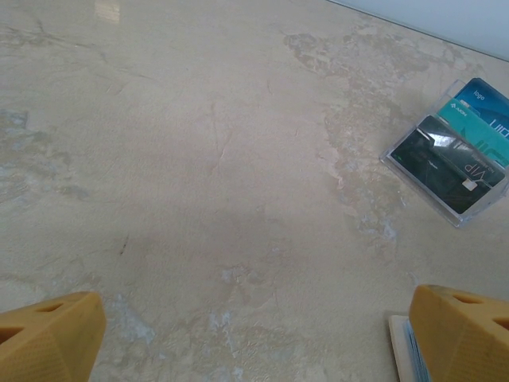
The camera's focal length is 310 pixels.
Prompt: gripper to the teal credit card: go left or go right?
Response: right

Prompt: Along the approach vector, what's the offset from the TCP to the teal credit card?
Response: 23.5 cm

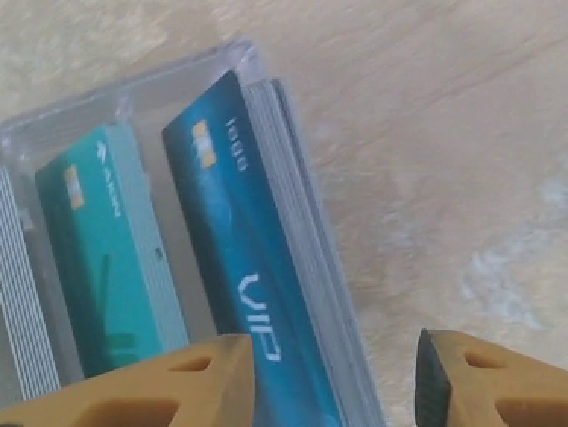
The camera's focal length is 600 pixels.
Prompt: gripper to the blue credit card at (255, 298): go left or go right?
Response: left

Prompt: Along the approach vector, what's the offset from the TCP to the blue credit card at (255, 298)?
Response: 3.8 cm

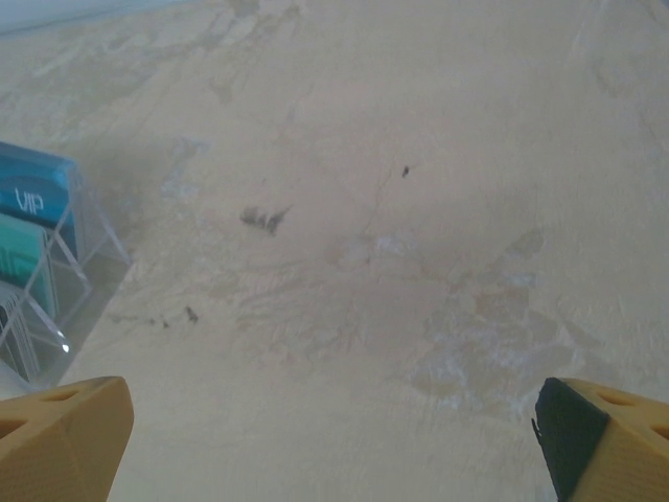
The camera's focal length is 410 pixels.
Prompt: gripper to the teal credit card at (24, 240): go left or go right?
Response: left

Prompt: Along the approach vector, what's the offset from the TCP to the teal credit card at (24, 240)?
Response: 12.6 cm

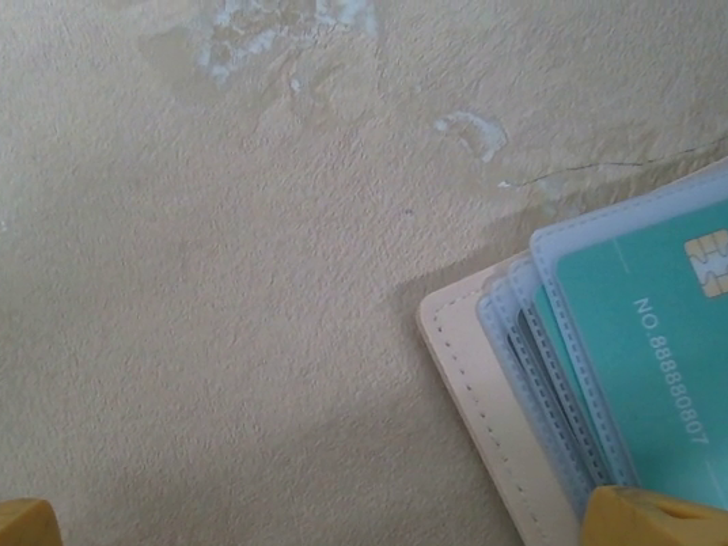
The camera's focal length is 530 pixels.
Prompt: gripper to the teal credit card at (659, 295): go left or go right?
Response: right

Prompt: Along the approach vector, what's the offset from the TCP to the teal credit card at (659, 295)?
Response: 1.8 cm

